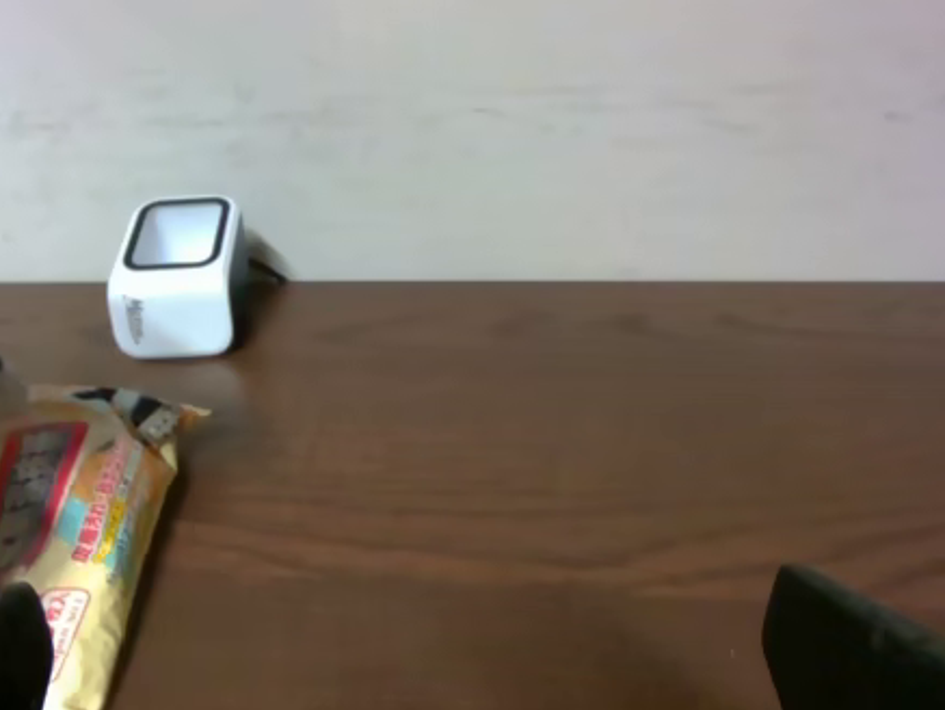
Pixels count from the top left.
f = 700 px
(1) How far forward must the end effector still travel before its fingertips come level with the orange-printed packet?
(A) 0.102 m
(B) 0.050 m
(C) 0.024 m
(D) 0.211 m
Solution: (D) 0.211 m
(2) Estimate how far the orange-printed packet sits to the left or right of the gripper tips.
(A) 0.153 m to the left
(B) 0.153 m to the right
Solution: (A) 0.153 m to the left
